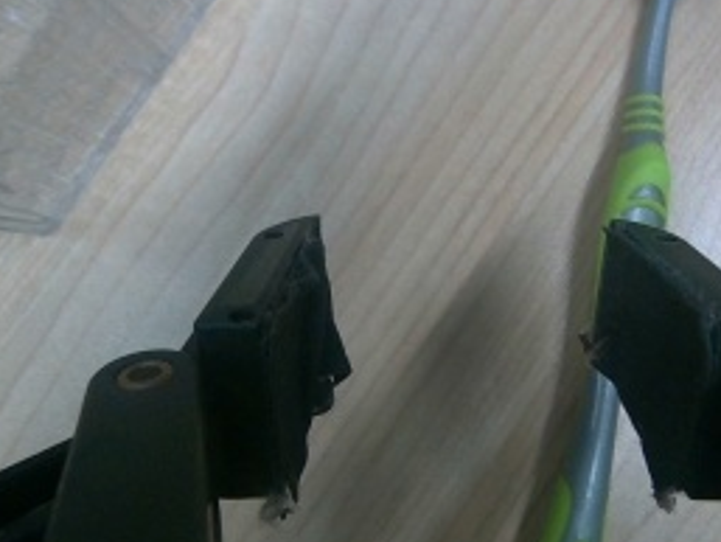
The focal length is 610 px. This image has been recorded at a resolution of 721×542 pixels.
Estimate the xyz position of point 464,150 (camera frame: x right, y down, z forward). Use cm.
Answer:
(2.4, -2.7, 13.5)

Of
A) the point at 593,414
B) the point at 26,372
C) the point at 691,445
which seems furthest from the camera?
the point at 26,372

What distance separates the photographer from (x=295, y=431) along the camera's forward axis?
0.087 metres

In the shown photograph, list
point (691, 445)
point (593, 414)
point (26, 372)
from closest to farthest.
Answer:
point (691, 445)
point (593, 414)
point (26, 372)

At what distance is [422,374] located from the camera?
133mm

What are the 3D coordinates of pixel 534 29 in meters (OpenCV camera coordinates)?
(0.040, -0.055, 0.135)

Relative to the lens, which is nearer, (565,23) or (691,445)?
(691,445)

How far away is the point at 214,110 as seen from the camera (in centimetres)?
14.4

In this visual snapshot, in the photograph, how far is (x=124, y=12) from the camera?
0.123 meters

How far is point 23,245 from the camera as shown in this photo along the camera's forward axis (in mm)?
148

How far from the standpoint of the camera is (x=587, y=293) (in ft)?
0.425

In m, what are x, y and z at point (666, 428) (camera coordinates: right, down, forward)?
(0.041, 0.021, 0.080)

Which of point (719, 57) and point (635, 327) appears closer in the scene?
point (635, 327)

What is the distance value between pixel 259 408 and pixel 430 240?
6.9 centimetres

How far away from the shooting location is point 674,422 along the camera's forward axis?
78 mm

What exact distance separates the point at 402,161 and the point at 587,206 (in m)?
0.042

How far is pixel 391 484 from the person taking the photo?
13.3cm

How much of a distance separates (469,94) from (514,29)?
0.018 metres

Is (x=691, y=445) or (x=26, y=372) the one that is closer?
(x=691, y=445)

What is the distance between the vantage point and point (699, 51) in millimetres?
129

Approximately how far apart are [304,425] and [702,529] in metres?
0.091

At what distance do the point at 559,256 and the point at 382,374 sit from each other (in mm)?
47
